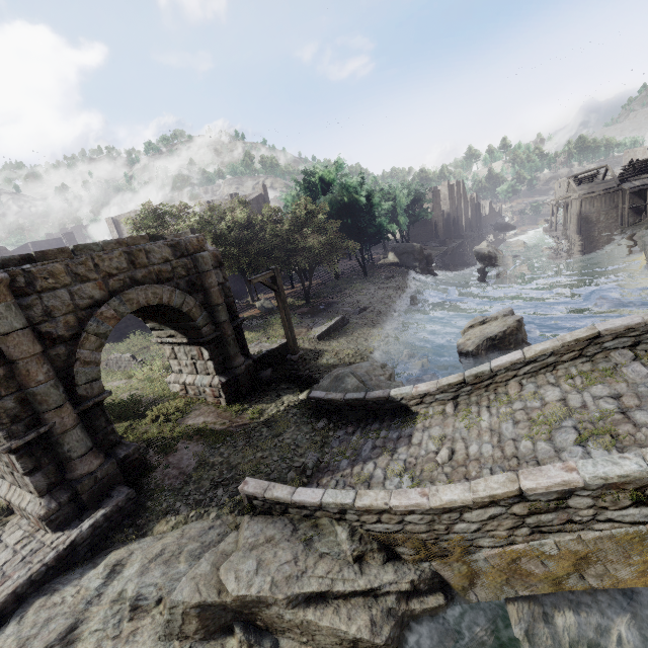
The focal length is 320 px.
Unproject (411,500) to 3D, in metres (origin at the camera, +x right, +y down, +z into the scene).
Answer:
(1.48, 2.99, 5.48)

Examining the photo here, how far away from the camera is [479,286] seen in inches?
1280

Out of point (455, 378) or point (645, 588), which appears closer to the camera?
point (645, 588)

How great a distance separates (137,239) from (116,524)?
7.51 m

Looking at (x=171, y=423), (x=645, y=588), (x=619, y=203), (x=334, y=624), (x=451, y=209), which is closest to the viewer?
(x=334, y=624)

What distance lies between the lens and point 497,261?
38.0m

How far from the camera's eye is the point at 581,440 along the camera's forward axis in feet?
17.6

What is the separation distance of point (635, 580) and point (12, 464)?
1162 centimetres

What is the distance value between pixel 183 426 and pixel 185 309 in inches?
157

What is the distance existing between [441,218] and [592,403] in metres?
71.4

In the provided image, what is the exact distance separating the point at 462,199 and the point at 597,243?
41.7 meters

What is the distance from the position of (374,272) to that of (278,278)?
29.5 m

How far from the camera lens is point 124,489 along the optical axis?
26.7ft

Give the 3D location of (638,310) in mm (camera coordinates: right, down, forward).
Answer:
(19058, -829, 19641)

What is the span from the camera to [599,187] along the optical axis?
49312 mm

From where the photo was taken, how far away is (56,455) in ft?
25.1

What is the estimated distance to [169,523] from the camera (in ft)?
25.2

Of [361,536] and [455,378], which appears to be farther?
[455,378]

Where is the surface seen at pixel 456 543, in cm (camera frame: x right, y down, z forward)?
(221, 367, 542)

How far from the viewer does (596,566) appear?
177 inches

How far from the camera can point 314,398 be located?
10406 millimetres

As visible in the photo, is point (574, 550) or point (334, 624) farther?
point (334, 624)

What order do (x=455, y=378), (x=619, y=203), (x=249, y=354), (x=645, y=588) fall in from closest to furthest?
1. (x=645, y=588)
2. (x=455, y=378)
3. (x=249, y=354)
4. (x=619, y=203)
